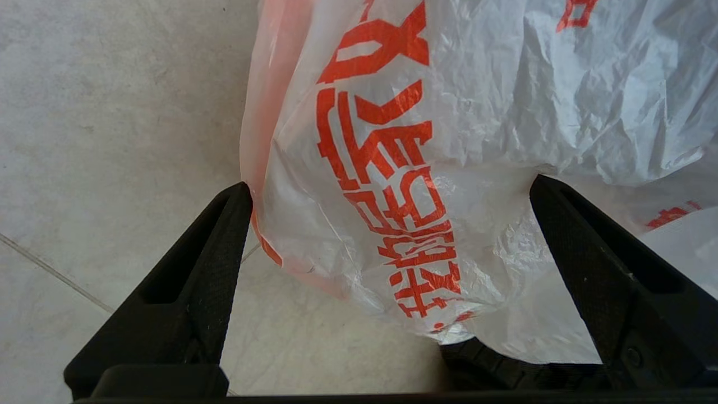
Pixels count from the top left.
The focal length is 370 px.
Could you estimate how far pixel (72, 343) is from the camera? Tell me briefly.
About 9.4 inches from the camera.

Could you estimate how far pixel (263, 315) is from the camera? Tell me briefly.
About 12.5 inches from the camera.

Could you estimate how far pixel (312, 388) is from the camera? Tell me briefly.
About 14.9 inches from the camera.

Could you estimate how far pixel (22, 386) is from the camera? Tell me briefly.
About 8.9 inches from the camera.

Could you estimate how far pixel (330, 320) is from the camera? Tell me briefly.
About 14.4 inches from the camera.

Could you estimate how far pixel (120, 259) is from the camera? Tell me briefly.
About 9.7 inches from the camera.

